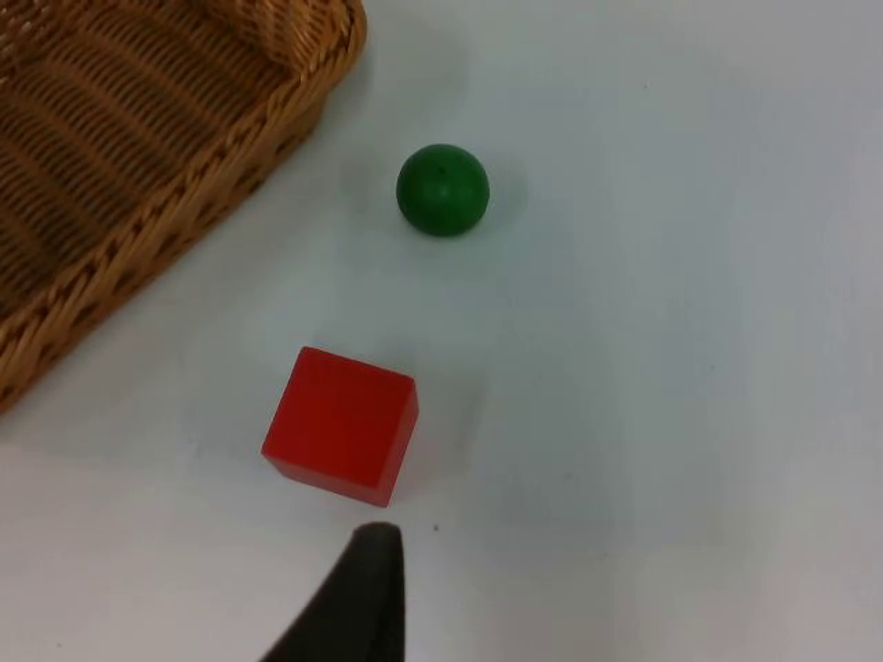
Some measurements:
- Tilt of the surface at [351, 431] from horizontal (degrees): 1
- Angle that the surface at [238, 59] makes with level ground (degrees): 2
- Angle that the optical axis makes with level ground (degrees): 68
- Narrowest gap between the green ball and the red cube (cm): 8.4
